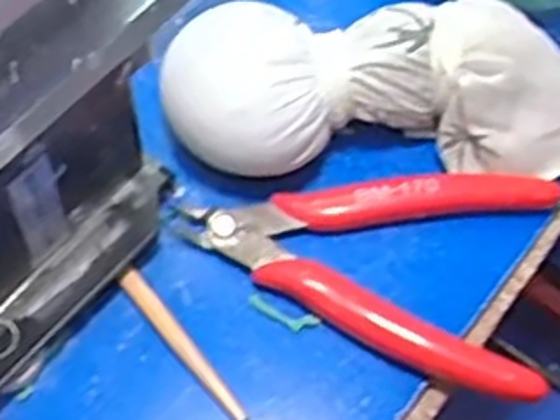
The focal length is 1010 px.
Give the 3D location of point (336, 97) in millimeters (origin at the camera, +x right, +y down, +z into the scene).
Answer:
(18, -37, 329)

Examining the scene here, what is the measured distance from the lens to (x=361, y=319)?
31.6 centimetres

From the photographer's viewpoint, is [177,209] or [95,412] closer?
[95,412]

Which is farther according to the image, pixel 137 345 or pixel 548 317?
pixel 548 317

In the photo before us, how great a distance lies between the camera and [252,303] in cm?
32.7

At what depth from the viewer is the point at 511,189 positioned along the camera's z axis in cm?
34.0

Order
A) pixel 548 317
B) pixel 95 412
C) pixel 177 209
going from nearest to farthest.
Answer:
pixel 95 412 < pixel 177 209 < pixel 548 317

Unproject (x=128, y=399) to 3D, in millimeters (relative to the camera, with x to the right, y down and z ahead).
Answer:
(-46, 58, 310)

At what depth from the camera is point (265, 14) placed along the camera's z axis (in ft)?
1.117

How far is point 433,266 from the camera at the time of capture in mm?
335

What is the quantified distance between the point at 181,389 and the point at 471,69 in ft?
0.449

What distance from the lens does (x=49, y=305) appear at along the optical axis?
0.310m

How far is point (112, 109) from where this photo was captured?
29.5cm

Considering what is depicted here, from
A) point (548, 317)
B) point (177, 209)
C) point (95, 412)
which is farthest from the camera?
point (548, 317)

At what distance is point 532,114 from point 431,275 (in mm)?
64

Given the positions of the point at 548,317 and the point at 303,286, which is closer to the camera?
the point at 303,286

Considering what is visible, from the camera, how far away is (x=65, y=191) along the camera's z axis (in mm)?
301

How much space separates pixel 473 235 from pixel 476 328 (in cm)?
3.1

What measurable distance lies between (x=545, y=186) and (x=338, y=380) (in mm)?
94

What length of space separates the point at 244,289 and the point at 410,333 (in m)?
0.055

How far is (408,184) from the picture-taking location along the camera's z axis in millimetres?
335

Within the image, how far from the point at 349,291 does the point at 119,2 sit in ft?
0.485

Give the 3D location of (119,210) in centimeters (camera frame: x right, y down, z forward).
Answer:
(-5.2, 0.0, 32.7)
